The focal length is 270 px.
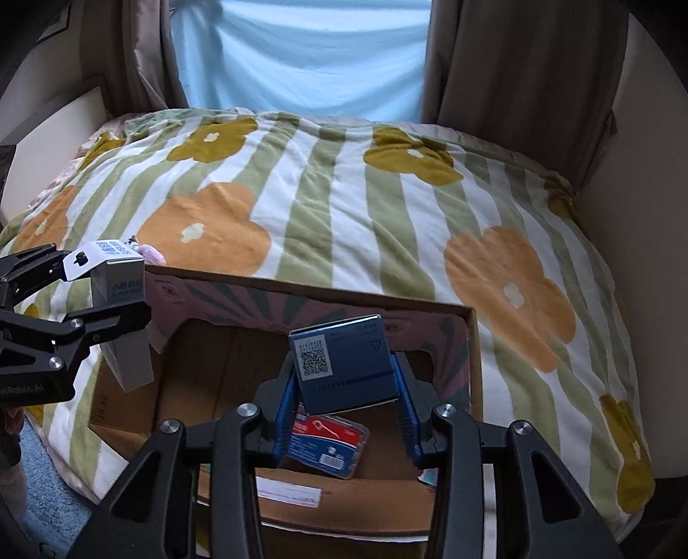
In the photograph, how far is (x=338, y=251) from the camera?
1.214ft

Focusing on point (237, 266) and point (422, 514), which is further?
point (237, 266)

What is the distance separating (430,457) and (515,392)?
0.861 feet

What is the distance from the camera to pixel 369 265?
1.183 ft

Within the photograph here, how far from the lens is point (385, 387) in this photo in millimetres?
95

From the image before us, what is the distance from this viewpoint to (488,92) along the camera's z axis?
1.932ft

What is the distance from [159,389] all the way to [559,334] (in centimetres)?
58.5

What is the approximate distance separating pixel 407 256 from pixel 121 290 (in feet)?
1.11

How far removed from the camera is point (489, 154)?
63.5 cm

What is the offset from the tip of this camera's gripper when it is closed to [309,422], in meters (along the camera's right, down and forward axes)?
(-0.031, 0.077, 0.084)

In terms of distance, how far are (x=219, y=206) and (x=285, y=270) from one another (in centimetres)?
20.7

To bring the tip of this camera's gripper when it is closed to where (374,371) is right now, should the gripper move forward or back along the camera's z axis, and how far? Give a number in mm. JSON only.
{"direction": "back", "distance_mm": 33}

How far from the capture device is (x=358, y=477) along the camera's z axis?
202 millimetres

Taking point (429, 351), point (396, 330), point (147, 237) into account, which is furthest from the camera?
point (147, 237)

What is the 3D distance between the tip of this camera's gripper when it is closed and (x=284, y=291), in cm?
9.5

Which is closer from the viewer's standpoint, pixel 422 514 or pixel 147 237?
pixel 422 514

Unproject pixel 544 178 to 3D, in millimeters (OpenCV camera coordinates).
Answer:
(635, -364, 595)

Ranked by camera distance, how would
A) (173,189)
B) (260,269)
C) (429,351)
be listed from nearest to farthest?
1. (429,351)
2. (260,269)
3. (173,189)

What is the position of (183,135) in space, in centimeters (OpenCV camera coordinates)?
(-50.8, -50.3, 61.5)

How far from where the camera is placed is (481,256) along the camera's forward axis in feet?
1.31

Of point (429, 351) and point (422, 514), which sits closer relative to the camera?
point (422, 514)

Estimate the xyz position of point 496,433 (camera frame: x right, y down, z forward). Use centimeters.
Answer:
(4.9, 4.5, 6.6)

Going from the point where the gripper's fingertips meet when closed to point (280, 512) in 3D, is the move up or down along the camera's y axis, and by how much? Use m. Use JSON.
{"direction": "down", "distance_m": 0.103}

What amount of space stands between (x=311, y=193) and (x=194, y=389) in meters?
0.39

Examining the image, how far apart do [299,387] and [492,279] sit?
0.39 metres

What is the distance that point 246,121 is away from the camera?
62.9 cm

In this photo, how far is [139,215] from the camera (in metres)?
0.40
